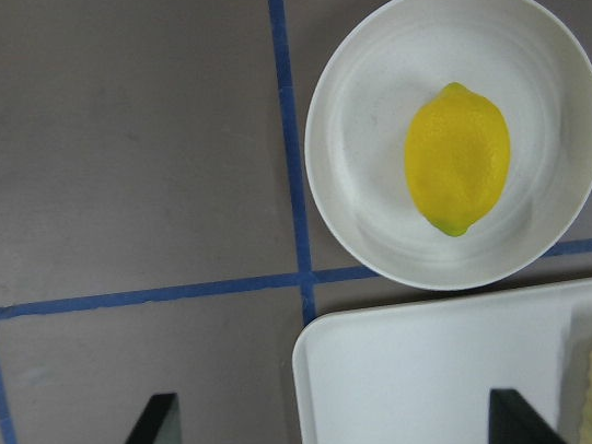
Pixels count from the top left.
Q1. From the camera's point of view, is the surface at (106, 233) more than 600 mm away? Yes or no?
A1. No

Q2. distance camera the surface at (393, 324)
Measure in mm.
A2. 382 mm

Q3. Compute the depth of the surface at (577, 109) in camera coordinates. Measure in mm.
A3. 339 mm

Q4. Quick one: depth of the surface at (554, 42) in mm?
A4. 328 mm

